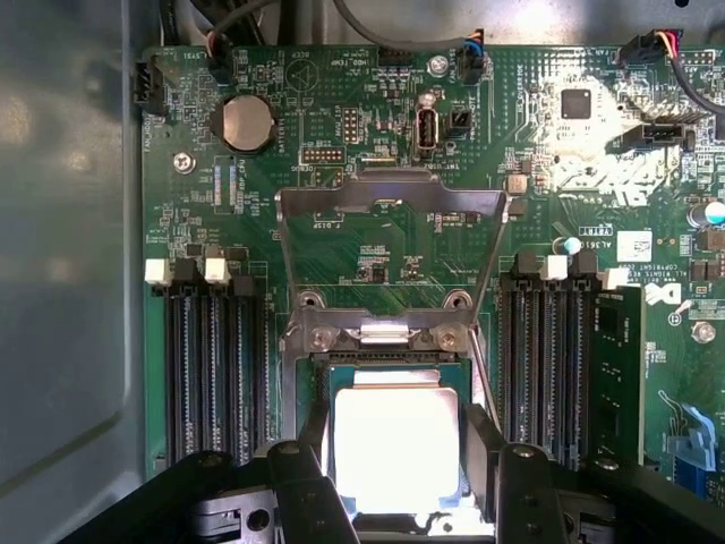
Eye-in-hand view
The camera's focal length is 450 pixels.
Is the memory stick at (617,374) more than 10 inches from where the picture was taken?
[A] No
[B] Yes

[A]

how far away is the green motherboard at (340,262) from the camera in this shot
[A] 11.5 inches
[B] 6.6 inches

[B]

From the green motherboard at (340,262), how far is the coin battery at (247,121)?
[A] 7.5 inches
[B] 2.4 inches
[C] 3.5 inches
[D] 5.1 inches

[B]

